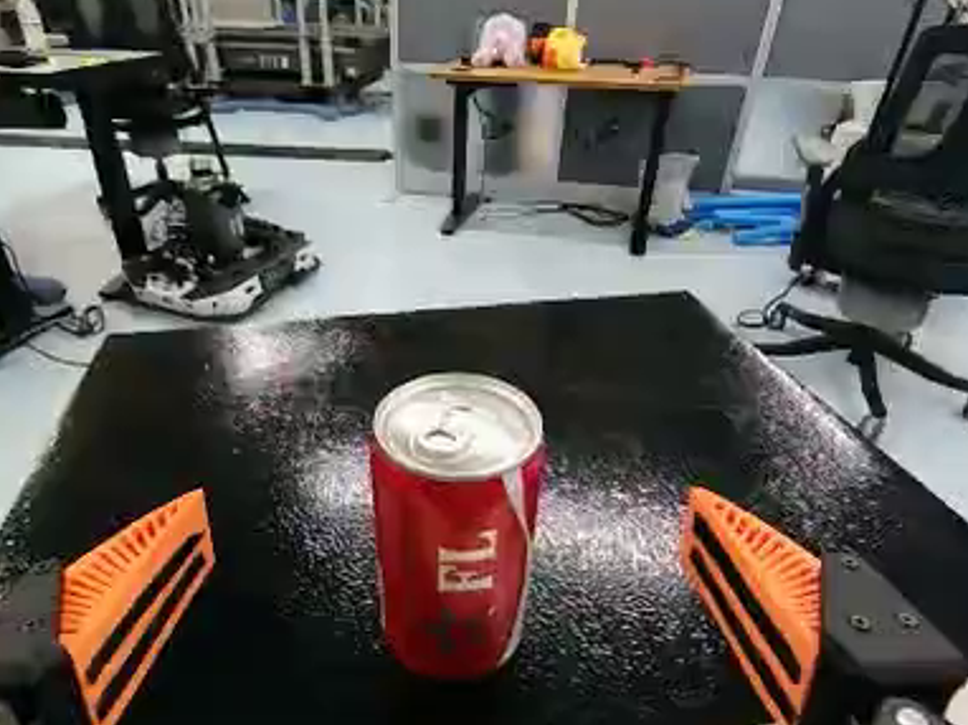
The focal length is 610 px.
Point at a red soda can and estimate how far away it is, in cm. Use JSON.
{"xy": [462, 566], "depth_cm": 19.5}
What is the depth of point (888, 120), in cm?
147.7
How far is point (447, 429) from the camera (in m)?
0.196
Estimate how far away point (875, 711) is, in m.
0.109
